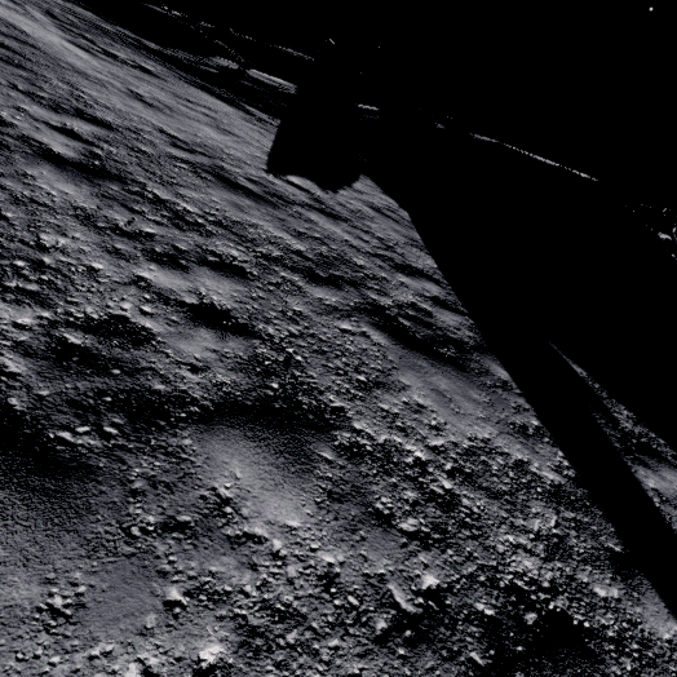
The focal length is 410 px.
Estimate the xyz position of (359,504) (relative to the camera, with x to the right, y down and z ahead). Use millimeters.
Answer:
(137, 1080, 2644)

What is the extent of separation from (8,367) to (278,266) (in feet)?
10.4

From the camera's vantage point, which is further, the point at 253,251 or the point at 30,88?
the point at 30,88

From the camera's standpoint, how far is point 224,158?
8.03m

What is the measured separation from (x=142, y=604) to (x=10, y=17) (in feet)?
44.1

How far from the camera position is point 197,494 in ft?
7.24

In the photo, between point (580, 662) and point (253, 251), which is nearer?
point (580, 662)

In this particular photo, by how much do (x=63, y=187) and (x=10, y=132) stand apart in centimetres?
139

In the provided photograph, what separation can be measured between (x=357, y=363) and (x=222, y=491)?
2052 millimetres

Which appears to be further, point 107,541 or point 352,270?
point 352,270

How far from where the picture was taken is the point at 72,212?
158 inches

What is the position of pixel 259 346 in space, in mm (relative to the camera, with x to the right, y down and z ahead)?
(-691, 79, 3567)

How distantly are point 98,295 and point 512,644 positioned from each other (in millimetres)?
3647

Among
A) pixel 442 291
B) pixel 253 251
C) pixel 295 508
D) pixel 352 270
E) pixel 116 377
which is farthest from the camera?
pixel 442 291

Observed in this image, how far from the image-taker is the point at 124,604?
5.46 feet

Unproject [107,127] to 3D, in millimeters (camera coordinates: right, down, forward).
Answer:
(-3623, -3303, 6522)

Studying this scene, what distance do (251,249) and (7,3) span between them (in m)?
12.5

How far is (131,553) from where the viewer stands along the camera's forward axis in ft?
6.00

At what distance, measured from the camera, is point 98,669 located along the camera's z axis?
1.47 m

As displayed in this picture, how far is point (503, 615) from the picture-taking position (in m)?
2.45

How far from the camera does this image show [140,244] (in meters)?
4.09

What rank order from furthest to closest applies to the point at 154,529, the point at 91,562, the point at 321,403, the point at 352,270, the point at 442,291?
1. the point at 442,291
2. the point at 352,270
3. the point at 321,403
4. the point at 154,529
5. the point at 91,562

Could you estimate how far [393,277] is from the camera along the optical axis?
21.9ft
